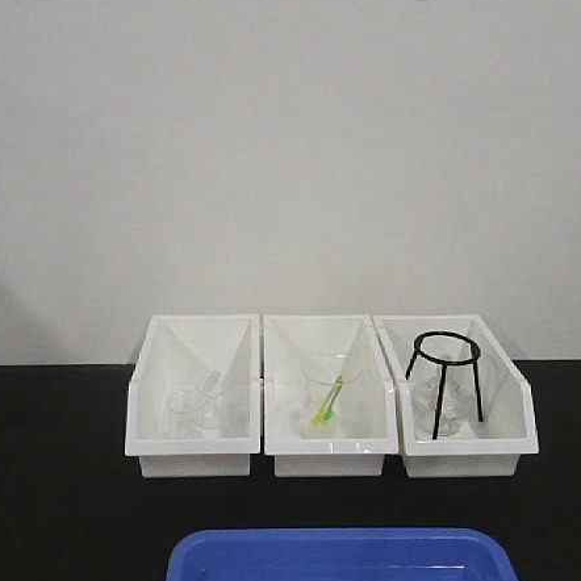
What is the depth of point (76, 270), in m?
0.952
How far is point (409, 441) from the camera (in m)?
0.745
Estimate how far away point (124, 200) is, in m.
0.911
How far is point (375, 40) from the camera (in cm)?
83.6
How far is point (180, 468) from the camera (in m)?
0.772
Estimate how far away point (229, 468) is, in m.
0.774
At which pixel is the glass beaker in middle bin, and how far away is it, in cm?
(326, 385), 94.0 cm
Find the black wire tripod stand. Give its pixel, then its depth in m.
(418, 354), 0.927 m
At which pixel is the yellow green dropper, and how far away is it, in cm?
(325, 414), 85.8 cm
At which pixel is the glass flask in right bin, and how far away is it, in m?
(458, 421), 0.866 m
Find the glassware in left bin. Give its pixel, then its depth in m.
(197, 413), 0.854 m
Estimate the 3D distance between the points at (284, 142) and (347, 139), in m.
0.086
